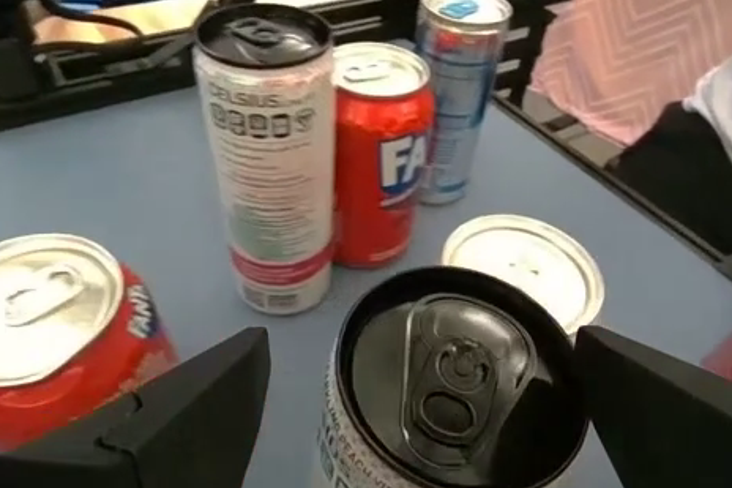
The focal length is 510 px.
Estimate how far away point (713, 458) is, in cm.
6.9
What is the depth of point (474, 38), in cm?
28.1
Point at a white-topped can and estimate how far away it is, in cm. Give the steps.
Location: (521, 264)
Edge pixels: (461, 225), (602, 303)
Apparent size = sqrt((602 - 461)^2 + (303 - 225)^2) = 161 px
Physical size ≈ 5.9 cm
Distance from the camera = focal length * physical size / apparent size = 510 * 5.9 / 161 = 18.7 cm
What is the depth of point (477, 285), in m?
0.125
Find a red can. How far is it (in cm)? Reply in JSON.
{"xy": [16, 335], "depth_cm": 14.2}
